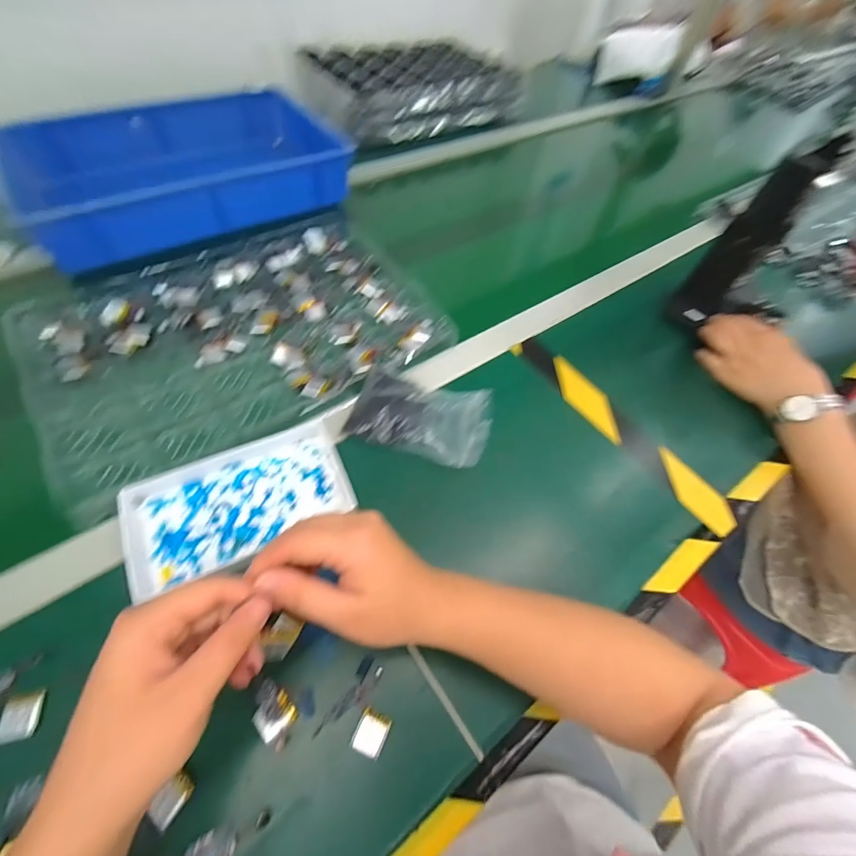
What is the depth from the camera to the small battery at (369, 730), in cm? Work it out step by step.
Opposite edges: (379, 714), (362, 755)
Physical size across the view ≈ 3.2 cm
Size in the image = √((379 − 362)² + (755 − 714)²) = 44 px
Focal length ≈ 400 px
Distance = focal length × physical size / size in the image = 400 × 3.2 / 44 = 29.1 cm
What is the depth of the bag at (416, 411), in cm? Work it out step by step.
Opposite edges: (354, 404), (490, 435)
Physical size across the view ≈ 14.5 cm
Size in the image = √((490 − 354)² + (435 − 404)²) = 139 px
Distance = focal length × physical size / size in the image = 400 × 14.5 / 139 = 41.7 cm
